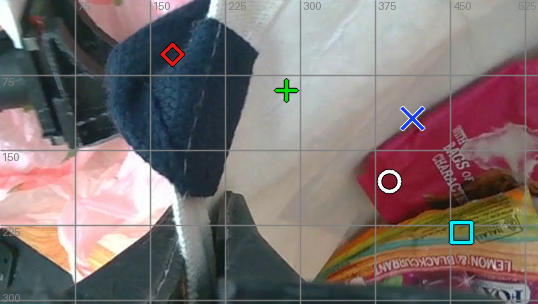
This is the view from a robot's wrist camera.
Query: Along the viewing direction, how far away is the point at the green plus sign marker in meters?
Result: 0.158 meters
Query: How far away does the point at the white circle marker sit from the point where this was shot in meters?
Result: 0.229 meters
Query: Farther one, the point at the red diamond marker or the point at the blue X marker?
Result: the point at the blue X marker
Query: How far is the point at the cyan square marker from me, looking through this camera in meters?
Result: 0.206 meters
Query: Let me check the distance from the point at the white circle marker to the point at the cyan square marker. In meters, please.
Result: 0.038 meters
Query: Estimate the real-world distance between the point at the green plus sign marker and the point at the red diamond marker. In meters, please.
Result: 0.056 meters
